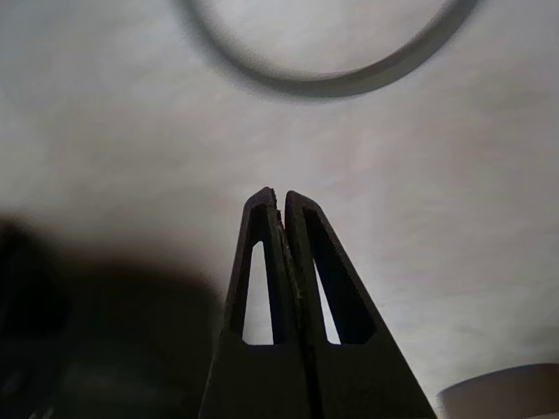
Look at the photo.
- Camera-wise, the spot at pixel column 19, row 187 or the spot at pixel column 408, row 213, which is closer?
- Of the spot at pixel column 19, row 187 and the spot at pixel column 408, row 213, the lower depth value goes to the spot at pixel column 19, row 187.
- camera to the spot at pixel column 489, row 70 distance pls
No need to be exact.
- The camera is separated from the spot at pixel column 489, row 70 by 44 cm.
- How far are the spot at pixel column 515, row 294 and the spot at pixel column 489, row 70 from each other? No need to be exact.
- The actual distance between the spot at pixel column 515, row 294 and the spot at pixel column 489, row 70 is close to 38 cm.
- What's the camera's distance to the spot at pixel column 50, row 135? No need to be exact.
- The camera is separated from the spot at pixel column 50, row 135 by 42 cm.
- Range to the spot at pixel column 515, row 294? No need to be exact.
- The spot at pixel column 515, row 294 has a depth from the camera of 68 cm.
